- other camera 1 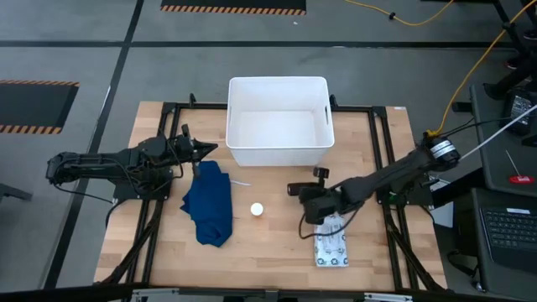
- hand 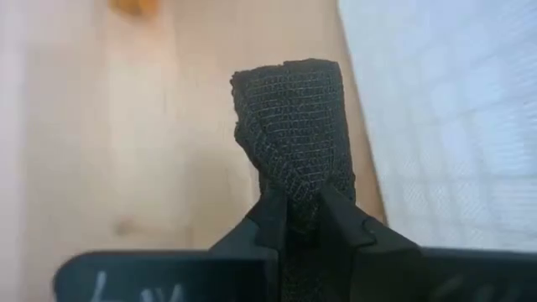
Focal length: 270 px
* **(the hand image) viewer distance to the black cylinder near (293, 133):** 10.2 centimetres
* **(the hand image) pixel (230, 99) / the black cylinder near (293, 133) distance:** 13.8 centimetres
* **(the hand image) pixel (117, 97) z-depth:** 19.7 centimetres
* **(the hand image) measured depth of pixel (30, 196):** 16.7 centimetres
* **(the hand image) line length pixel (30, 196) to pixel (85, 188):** 2.9 centimetres
